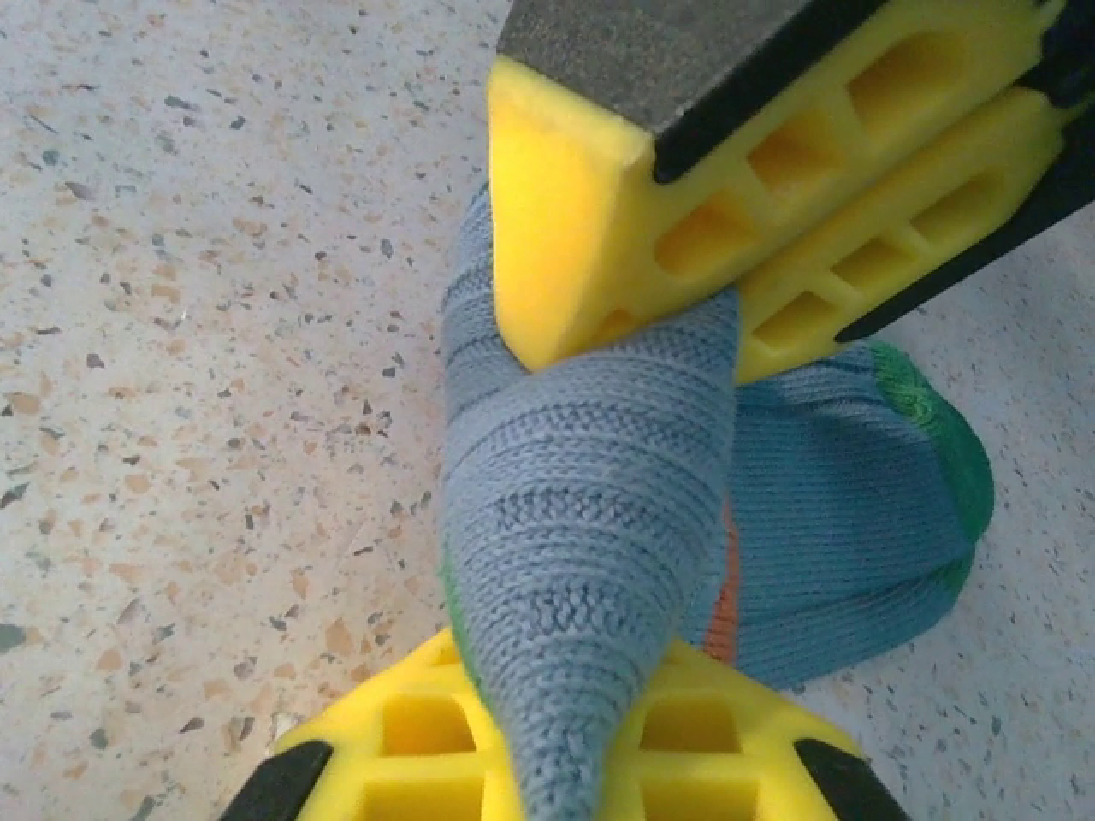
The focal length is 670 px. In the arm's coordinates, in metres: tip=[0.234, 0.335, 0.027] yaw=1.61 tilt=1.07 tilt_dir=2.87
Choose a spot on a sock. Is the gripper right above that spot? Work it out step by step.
Sock: at (587, 462)
Going straight down, the gripper lands at: (560, 666)
Gap right in the image ≈ -0.013 m (as if seen from straight overhead; perspective puts the point's pixel right of the landing spot)
Gap up in the image ≈ 0.015 m
Image right, in the arm's axes = (cos(yaw), sin(yaw)) = (cos(1.61), sin(1.61)) = (-0.039, 0.999)
Image up, in the arm's axes = (-sin(yaw), cos(yaw)) = (-0.999, -0.039)
Move = gap right × image right + gap up × image up = -0.013 × (-0.039, 0.999) + 0.015 × (-0.999, -0.039) = (-0.014, -0.014) m
Goal = tip + move = (0.234, 0.335) + (-0.014, -0.014) = (0.220, 0.321) m
Distance to move = √((-0.014)² + (-0.014)²) = 0.01980 m
Lined up (within 0.02 m)? 0.01980 < 0.02, so yes
